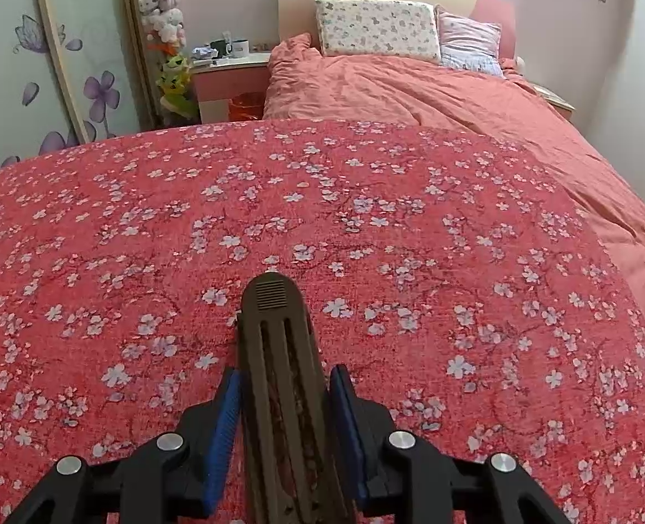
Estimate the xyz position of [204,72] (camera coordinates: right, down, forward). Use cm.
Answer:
(-57.4, -99.0, 149.1)

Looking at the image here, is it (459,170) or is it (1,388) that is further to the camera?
(459,170)

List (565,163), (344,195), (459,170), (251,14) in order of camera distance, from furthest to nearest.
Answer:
(251,14), (565,163), (459,170), (344,195)

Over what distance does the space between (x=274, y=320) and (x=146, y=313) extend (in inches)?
2.78

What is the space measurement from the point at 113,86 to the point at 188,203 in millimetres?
1767

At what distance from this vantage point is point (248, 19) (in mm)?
1563

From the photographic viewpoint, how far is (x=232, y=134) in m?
0.275

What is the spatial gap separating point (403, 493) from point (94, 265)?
187mm

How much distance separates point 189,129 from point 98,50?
1567 mm

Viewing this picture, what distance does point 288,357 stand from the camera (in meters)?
0.113

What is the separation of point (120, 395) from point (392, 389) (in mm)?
111

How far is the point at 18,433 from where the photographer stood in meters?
0.092

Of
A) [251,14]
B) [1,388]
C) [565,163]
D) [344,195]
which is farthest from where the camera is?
[251,14]

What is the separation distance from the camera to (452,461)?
70mm

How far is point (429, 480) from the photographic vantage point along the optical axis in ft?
0.197

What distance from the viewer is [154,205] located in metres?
0.202

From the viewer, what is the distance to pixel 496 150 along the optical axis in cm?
29.1

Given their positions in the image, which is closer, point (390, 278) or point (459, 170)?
point (390, 278)

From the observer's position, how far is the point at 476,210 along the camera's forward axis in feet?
0.710

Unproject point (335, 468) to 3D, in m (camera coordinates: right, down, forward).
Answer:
(0.005, 0.061, 0.089)

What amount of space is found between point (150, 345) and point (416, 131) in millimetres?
282

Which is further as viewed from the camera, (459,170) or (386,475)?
(459,170)

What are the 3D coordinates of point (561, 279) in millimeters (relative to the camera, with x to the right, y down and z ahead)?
(151, 7, 177)
